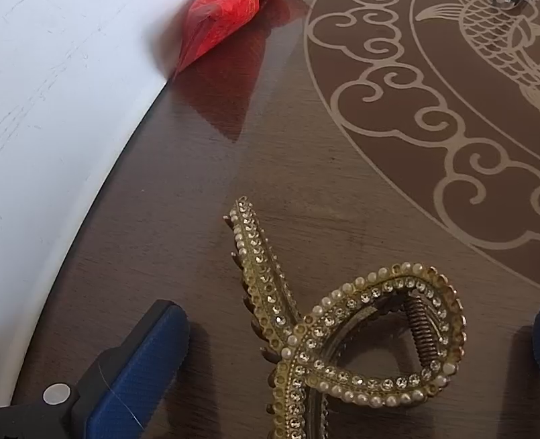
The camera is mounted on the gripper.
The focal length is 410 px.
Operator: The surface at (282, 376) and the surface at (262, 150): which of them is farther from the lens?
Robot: surface at (262, 150)
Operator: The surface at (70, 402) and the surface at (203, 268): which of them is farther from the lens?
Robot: surface at (203, 268)
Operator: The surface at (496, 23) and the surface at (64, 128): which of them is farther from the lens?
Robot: surface at (496, 23)
